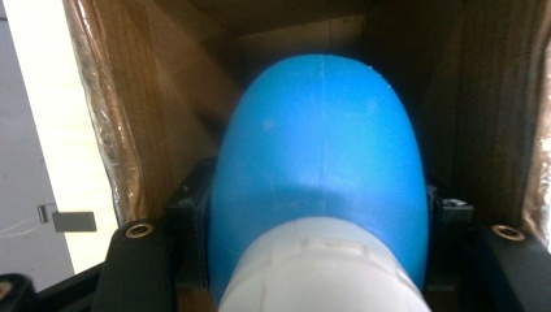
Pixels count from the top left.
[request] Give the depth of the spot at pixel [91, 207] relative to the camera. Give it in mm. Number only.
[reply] 280
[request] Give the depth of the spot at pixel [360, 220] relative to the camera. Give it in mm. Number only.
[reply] 63
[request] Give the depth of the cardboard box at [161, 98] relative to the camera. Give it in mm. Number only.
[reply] 88
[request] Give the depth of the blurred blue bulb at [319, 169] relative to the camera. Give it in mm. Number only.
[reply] 63
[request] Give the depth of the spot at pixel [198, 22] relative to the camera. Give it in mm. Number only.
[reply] 124
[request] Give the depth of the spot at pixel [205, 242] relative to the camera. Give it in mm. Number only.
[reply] 73
